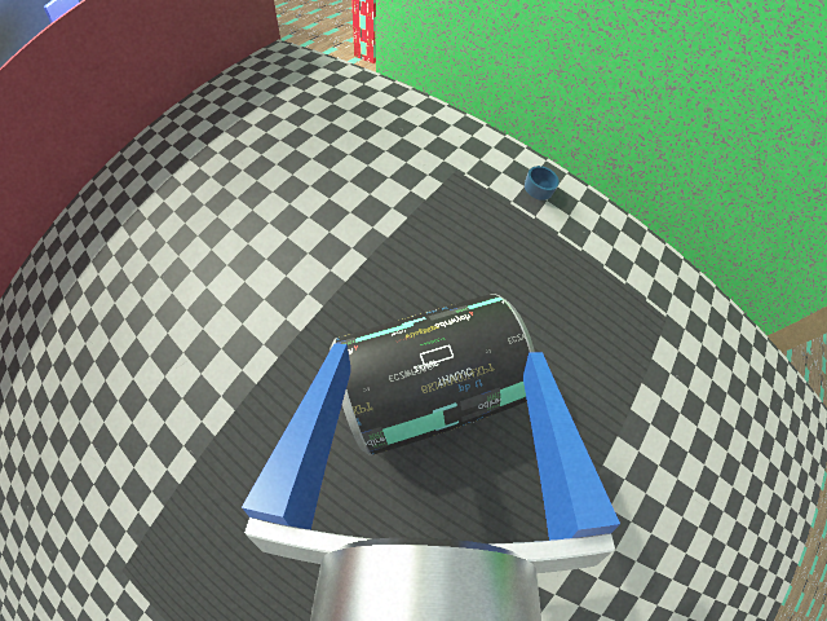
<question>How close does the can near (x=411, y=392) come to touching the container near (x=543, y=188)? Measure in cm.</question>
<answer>14.2 cm</answer>
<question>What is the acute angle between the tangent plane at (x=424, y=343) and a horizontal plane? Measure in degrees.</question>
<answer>16°</answer>
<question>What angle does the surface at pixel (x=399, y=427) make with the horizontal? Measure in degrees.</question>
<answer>49°</answer>
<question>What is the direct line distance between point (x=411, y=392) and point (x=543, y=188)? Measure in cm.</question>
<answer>23.5 cm</answer>
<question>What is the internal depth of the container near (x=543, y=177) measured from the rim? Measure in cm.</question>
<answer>1.3 cm</answer>
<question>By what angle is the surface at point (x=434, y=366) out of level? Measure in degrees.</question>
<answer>6°</answer>
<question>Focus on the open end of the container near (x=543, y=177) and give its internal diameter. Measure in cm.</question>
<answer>2.7 cm</answer>
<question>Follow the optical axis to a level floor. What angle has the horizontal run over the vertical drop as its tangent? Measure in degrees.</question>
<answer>22°</answer>
